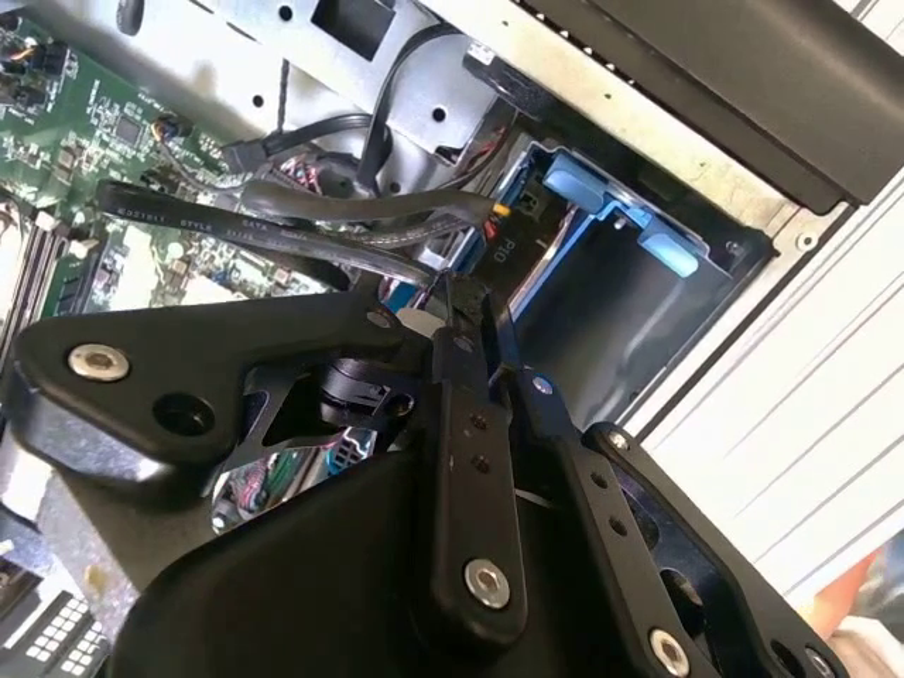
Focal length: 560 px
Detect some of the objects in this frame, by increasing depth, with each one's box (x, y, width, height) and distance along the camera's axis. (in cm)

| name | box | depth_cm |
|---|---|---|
| black cable | [242, 181, 268, 42] | 15.3 |
| black cable | [357, 23, 102, 166] | 20.9 |
| black cable connector | [220, 137, 48, 38] | 26.0 |
| black cable | [222, 113, 171, 61] | 26.0 |
| black cable connector | [27, 41, 42, 35] | 27.1 |
| green circuit board | [0, 21, 225, 199] | 28.5 |

